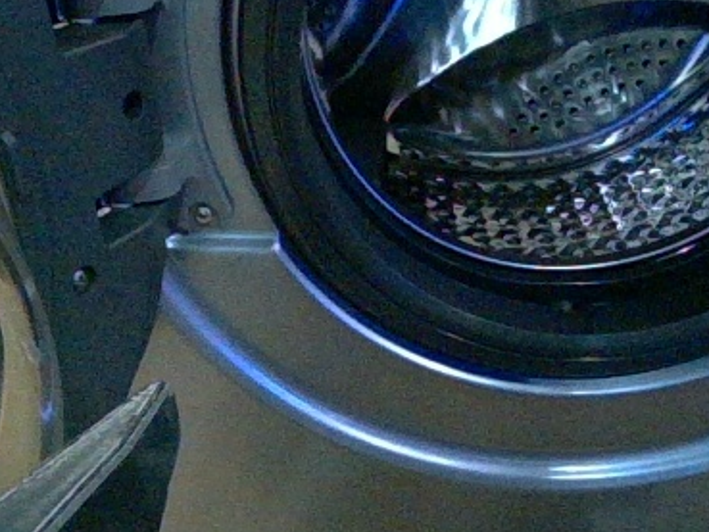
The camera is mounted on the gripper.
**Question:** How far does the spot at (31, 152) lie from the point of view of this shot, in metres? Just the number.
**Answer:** 0.286

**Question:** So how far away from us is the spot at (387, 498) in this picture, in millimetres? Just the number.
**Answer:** 520

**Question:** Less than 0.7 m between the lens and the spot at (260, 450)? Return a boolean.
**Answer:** true

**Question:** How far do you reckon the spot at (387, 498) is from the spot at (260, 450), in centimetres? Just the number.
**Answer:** 9.4

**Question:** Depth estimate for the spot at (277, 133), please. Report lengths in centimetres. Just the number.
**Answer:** 38.2

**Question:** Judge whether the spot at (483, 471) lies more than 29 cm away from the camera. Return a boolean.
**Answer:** true

